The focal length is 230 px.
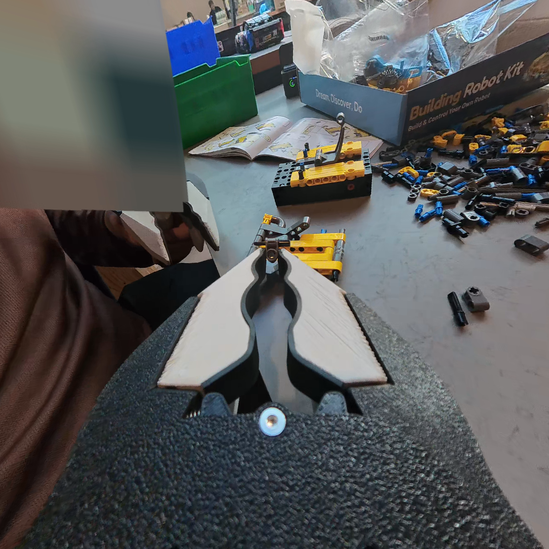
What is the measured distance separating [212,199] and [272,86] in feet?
1.889

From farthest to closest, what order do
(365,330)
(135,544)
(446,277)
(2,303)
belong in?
1. (2,303)
2. (446,277)
3. (365,330)
4. (135,544)

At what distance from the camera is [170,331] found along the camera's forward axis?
0.079m

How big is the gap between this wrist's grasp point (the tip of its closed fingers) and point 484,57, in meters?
0.411

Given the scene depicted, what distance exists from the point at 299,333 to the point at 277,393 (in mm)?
82

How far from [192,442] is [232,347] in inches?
1.11

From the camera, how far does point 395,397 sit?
0.198 ft

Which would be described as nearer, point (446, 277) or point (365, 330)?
point (365, 330)

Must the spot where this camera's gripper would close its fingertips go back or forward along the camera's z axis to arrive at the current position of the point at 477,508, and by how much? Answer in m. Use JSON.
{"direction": "back", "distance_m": 0.113}

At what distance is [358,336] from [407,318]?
94 millimetres

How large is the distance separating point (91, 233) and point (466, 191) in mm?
414

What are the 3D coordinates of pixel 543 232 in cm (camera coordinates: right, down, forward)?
(19.4, -3.1, 16.6)

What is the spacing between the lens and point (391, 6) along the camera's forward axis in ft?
0.896

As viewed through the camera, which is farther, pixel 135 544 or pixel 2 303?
pixel 2 303

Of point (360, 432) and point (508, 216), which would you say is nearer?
point (360, 432)

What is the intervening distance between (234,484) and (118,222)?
0.305 metres

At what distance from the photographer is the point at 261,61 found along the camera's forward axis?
2.082 feet

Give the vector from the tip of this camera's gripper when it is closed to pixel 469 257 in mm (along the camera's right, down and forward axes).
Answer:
(143, 1, 15)

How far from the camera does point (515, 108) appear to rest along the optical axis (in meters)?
0.281

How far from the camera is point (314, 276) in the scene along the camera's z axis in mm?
109

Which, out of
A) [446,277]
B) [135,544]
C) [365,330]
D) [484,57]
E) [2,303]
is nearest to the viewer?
[135,544]

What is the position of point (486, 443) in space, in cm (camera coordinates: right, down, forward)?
(9.7, 7.7, 10.5)

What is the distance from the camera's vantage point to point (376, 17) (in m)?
0.300

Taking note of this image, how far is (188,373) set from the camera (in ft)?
0.216

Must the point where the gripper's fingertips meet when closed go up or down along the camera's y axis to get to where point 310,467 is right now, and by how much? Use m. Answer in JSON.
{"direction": "down", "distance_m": 0.052}

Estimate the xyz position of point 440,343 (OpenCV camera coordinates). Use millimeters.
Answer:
(98, 41, 136)

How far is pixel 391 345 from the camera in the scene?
7.5 centimetres
